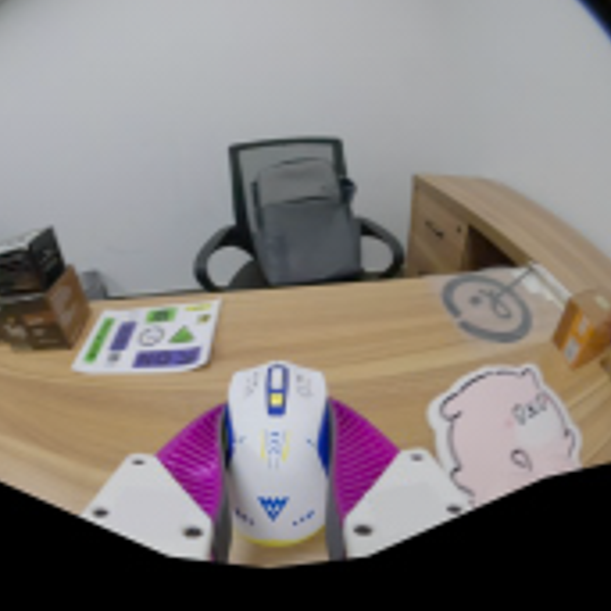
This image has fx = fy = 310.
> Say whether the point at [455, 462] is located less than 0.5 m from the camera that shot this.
yep
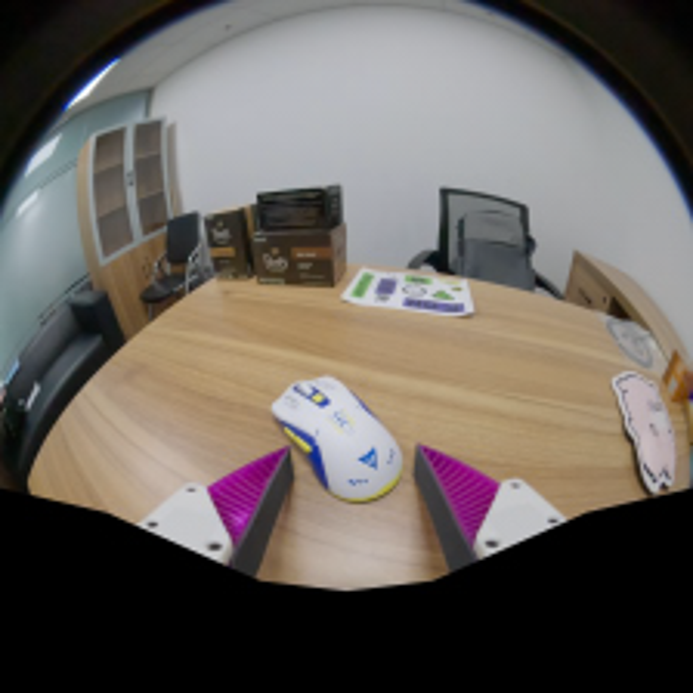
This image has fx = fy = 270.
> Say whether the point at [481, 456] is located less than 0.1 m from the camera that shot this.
nope
